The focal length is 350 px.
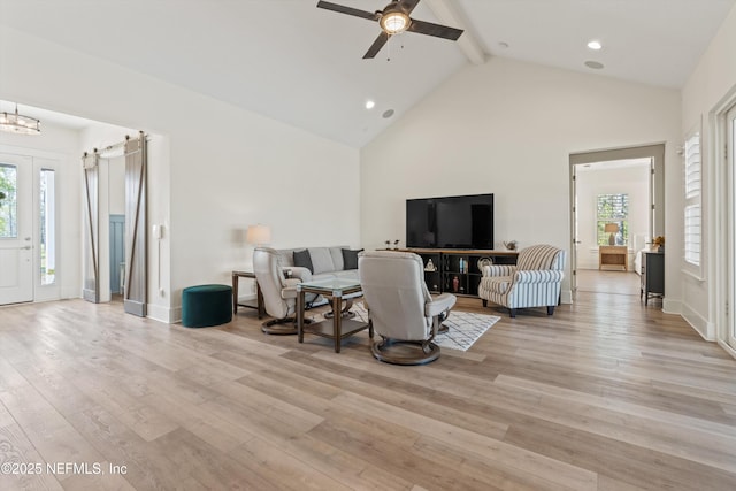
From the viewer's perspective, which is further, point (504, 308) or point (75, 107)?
point (504, 308)

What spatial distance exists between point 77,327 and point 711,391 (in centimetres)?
650

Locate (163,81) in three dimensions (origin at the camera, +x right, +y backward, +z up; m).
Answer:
(-2.59, -4.43, 2.09)

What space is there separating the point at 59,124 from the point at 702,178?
9677mm

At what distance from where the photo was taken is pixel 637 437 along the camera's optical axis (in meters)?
1.99

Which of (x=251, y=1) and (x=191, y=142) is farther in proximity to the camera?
(x=191, y=142)

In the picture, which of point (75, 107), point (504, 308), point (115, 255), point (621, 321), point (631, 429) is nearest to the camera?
point (631, 429)

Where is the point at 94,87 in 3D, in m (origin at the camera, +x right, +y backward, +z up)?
(-2.99, -3.81, 1.72)

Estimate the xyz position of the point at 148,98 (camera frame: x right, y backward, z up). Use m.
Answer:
(-2.69, -4.29, 1.81)

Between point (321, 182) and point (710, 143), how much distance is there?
5695 millimetres

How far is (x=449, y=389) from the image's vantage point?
2.63m

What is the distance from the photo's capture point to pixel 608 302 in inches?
223

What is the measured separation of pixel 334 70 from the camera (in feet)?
17.7

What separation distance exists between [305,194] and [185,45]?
3.14 m

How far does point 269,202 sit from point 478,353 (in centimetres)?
419

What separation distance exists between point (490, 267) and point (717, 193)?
2693mm

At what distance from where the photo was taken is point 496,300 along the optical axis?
200 inches

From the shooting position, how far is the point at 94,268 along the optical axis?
6.12 meters

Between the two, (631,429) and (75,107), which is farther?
(75,107)

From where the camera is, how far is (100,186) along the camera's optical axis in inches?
243

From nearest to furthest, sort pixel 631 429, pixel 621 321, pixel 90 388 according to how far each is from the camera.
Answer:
1. pixel 631 429
2. pixel 90 388
3. pixel 621 321

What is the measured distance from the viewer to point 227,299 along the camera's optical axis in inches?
182

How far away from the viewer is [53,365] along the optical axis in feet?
10.4
